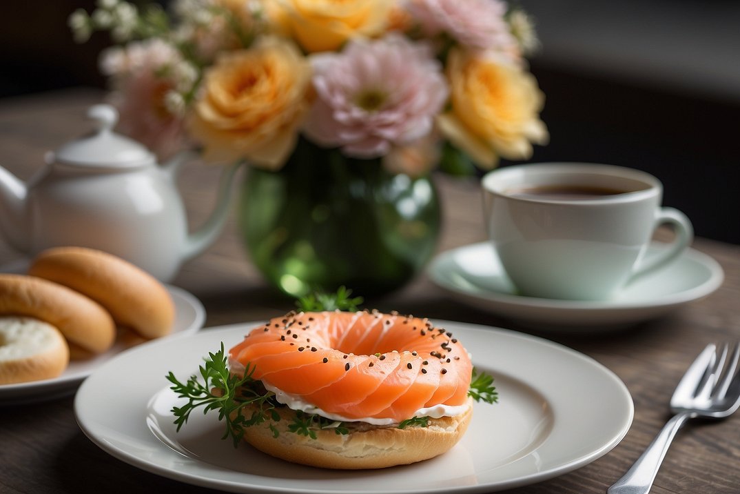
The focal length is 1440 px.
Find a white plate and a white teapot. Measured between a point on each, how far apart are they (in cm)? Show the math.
White plate: pixel (488, 455), depth ~ 65.3 cm
White teapot: pixel (105, 200), depth ~ 83.7 cm
Offset in the image plane ~ 23.9 cm
Depth offset = 83.7 - 65.3 = 18.4 cm
Straight-line distance = sqrt(offset in the image plane**2 + depth offset**2) = sqrt(23.9**2 + 18.4**2) = 30.2 cm
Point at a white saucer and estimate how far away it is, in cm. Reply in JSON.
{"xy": [573, 315], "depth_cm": 79.6}
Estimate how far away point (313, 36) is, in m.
0.84
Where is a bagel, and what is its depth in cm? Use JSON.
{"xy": [353, 389], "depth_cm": 62.2}
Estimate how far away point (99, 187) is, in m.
0.84
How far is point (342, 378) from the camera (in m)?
0.62
